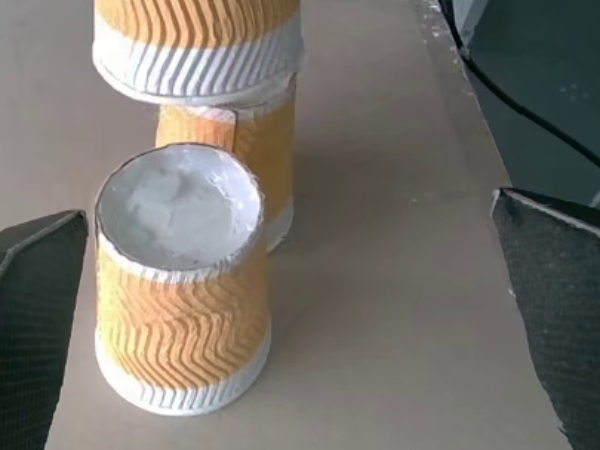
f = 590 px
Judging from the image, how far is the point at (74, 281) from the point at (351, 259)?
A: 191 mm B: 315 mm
A
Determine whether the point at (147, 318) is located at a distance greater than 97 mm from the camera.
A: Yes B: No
A
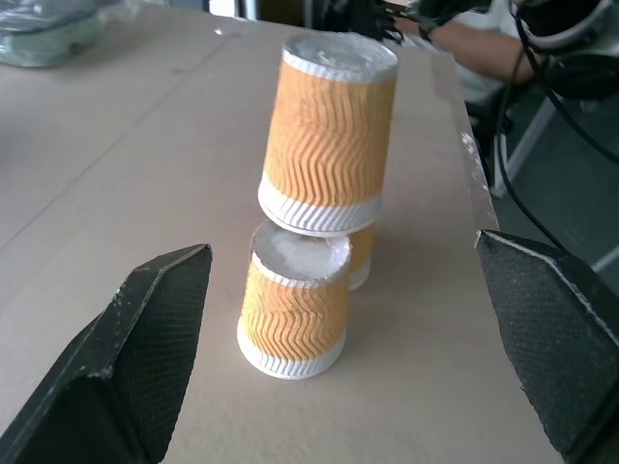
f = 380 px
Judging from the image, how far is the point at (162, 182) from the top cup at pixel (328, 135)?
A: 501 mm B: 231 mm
B
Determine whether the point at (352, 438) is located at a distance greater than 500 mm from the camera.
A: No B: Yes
A
